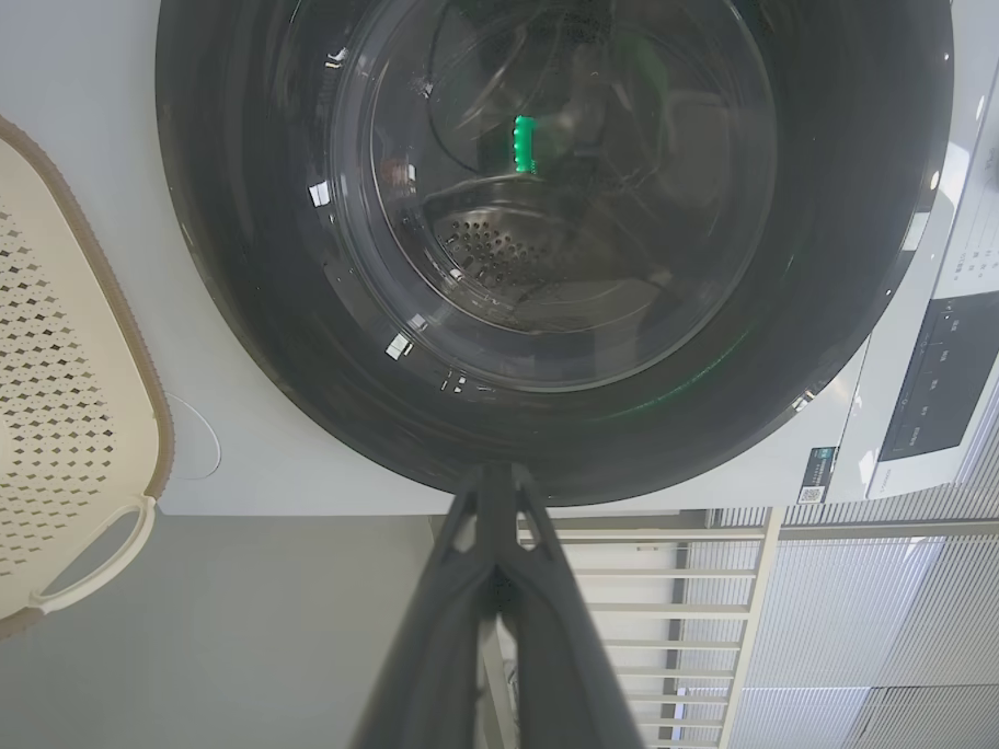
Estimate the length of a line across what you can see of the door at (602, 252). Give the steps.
Real size ≈ 44.0 cm
Edges: (190, 252), (905, 252)
Size in pixels = 905 - 190 = 715 px
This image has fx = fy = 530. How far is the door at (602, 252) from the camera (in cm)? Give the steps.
Distance from the camera = focal length × real size / size in pixels = 530 × 44.0 / 715 = 32.6 cm
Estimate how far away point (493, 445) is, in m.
0.41
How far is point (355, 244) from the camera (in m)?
0.37
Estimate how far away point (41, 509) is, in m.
0.38
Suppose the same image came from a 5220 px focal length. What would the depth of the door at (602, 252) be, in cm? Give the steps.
Distance from the camera = focal length × real size / size in pixels = 5220 × 44.0 / 715 = 321.2 cm
